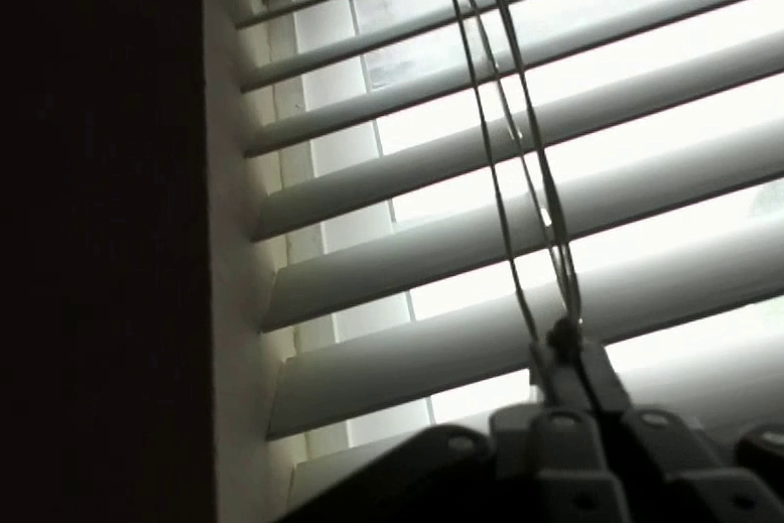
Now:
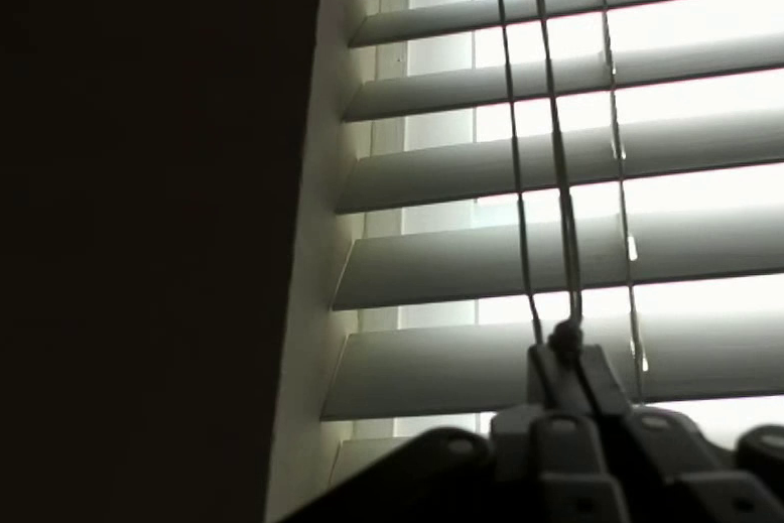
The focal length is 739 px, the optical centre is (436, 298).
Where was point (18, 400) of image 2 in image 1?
out of view
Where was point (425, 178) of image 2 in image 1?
[343, 194]
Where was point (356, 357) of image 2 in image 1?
[297, 374]
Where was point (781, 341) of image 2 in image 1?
[710, 267]
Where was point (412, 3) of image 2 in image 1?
[301, 47]
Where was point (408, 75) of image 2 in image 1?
[308, 110]
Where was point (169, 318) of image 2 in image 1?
[90, 361]
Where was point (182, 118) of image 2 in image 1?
[82, 173]
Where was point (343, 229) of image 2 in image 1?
[262, 257]
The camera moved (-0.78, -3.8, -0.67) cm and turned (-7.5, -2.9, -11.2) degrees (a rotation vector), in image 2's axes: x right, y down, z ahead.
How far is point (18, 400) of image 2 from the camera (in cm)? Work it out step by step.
In image 1: out of view, so can't triangulate
Depth by eye: about 24.3 cm
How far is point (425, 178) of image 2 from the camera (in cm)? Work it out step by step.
In image 1: (343, 194)
Lens distortion: small
Corrected for the turn = (343, 194) rotated by (7.5, 2.9, 11.2) degrees = (411, 81)
Parallax in y = 81 - 178 = -97 px
Pixels from centre = 81 - 298 = -217 px
Depth = (focal length * move down - pixels from centre * move ahead) / parallax = (739 * (-3.8) - (-217) * (-0.67)) / (-97) = (-2808.2 - 145.39) / (-97) = -2953.59 / (-97) = 30.4 cm
